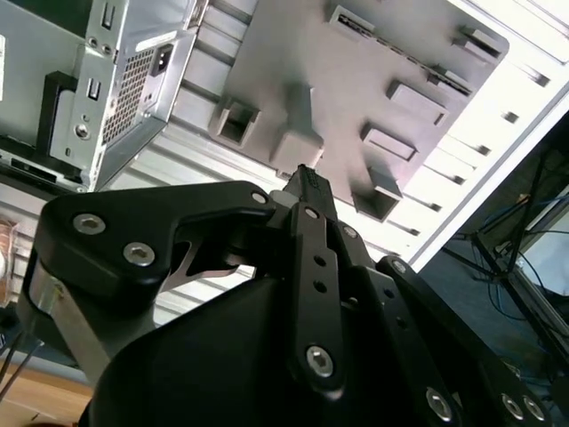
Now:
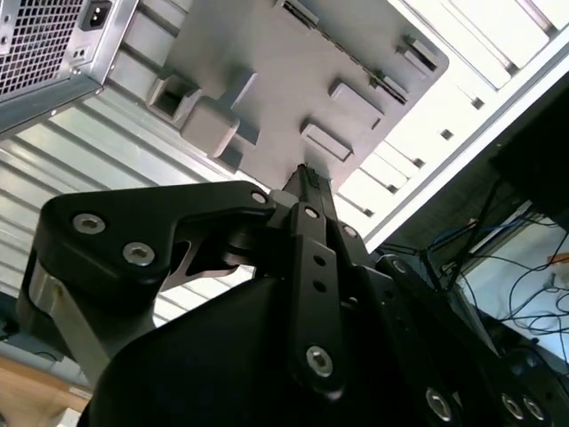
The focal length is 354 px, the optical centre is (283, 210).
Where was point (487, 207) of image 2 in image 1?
[537, 180]
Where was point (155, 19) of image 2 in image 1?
[210, 52]
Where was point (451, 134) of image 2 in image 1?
[515, 117]
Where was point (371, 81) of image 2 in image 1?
[429, 77]
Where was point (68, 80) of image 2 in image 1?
[140, 124]
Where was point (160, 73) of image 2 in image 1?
[220, 103]
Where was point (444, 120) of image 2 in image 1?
[509, 103]
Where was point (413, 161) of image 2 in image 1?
[478, 149]
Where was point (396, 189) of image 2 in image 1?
[462, 180]
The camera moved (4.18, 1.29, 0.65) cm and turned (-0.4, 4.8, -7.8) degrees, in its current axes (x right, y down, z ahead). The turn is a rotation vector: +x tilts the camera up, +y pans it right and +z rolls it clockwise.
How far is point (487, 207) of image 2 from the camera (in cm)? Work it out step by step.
Same point in image 1: (537, 180)
Lens distortion: small
Corrected for the turn = (537, 180) rotated by (0.4, -4.8, 7.8) degrees = (496, 210)
Disparity in x = 496 - 487 = 9 px, too small to triangulate
Depth ~ 126.4 cm
